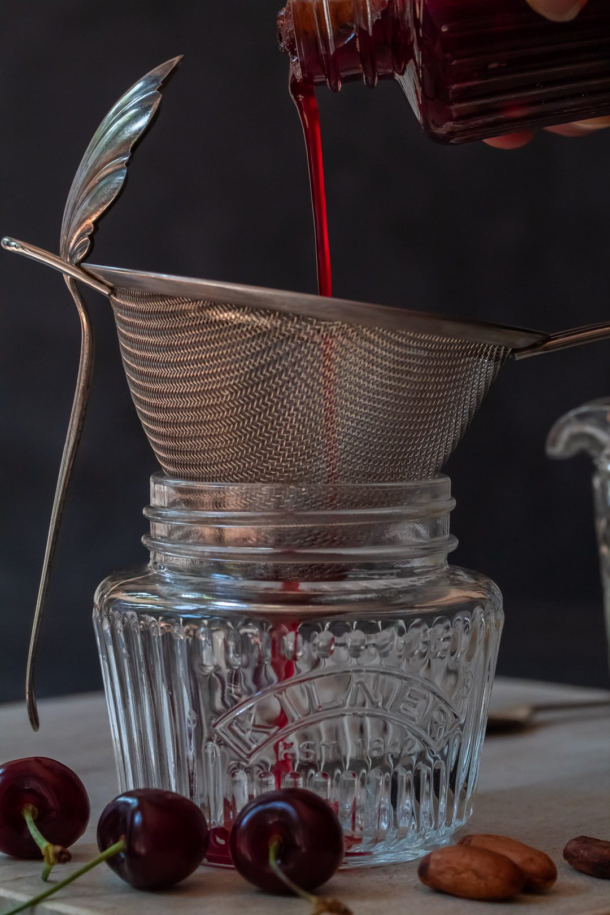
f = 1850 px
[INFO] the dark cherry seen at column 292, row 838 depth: 35.9cm.
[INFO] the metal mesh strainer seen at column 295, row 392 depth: 40.3cm.
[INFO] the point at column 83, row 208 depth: 41.3cm.
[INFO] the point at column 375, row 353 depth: 39.8cm.
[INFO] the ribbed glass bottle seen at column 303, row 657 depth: 39.6cm.
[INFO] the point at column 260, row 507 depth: 40.3cm.
